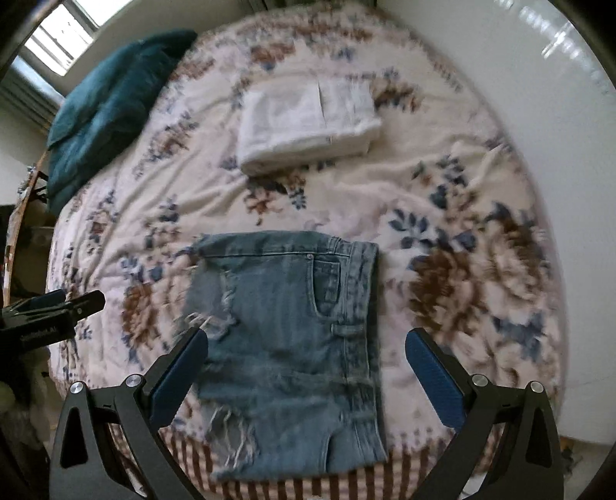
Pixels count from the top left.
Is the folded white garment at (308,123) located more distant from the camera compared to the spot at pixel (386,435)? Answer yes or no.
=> yes
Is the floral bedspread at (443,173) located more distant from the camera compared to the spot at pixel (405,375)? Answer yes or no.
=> yes
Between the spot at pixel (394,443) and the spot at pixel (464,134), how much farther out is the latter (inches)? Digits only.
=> 3.1
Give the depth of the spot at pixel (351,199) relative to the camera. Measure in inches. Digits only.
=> 13.4
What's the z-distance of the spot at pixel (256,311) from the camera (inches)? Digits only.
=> 12.9
